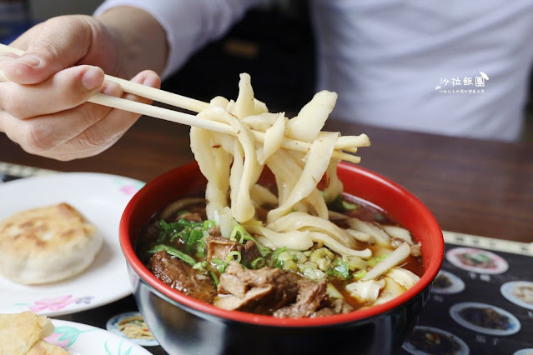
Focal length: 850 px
> Report the depth value at the bowl rim. I need it in centimetres. Just the number.
46.9
> How much does the bowl rim measure along its longest side? I need it in centimetres. Just the number.
17.8
